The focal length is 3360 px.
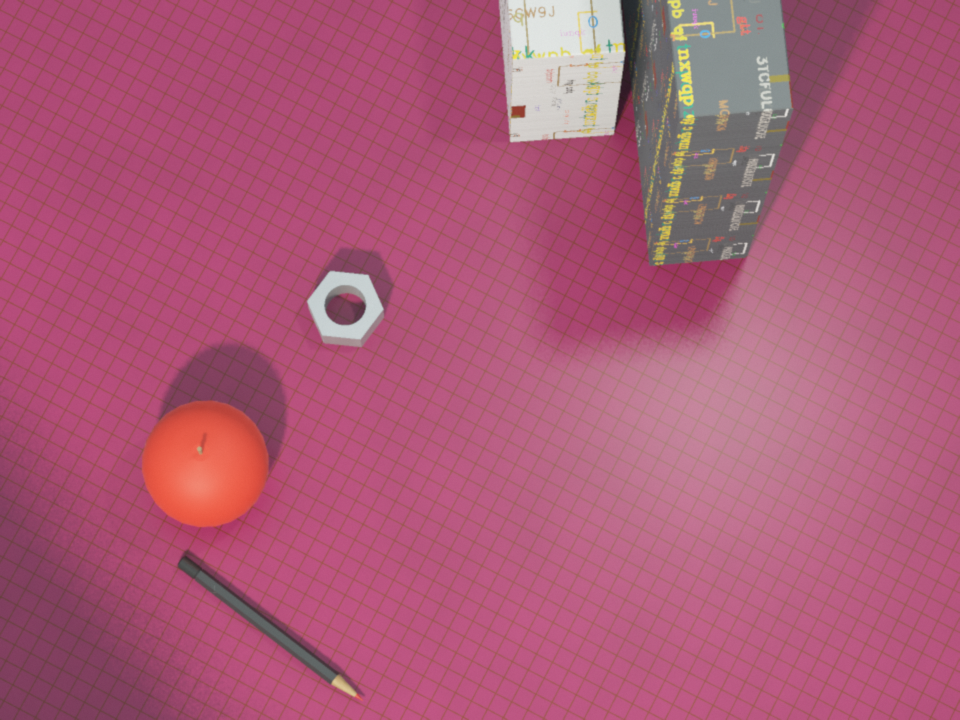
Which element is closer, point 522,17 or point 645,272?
point 522,17

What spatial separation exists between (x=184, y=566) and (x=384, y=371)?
0.163 m

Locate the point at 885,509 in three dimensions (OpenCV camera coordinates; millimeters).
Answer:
(235, 86, 1943)

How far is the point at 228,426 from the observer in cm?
189.1

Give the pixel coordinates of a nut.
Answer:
(338,287)

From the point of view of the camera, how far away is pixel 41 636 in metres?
1.926

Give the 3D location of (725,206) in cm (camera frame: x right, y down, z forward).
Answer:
(13.6, -8.5, 185.8)

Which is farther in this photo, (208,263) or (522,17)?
(208,263)

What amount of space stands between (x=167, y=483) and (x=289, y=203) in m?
0.199

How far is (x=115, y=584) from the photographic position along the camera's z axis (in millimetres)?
1933

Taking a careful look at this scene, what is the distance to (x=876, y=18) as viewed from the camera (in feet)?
6.590

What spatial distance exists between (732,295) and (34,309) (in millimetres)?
409

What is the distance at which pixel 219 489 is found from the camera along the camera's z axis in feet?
6.180

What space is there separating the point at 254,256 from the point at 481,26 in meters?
0.195

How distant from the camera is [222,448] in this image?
6.182 ft

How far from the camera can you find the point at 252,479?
189.4 centimetres

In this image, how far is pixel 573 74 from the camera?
1.871 meters
